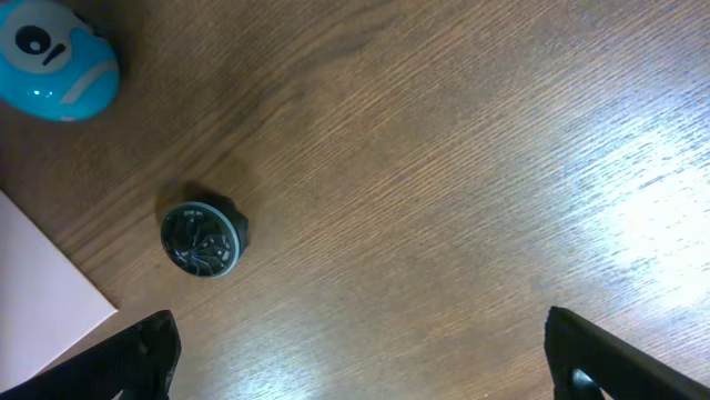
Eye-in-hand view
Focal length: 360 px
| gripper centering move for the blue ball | Left 145 mm, then up 52 mm |
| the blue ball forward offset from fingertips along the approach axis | 113 mm |
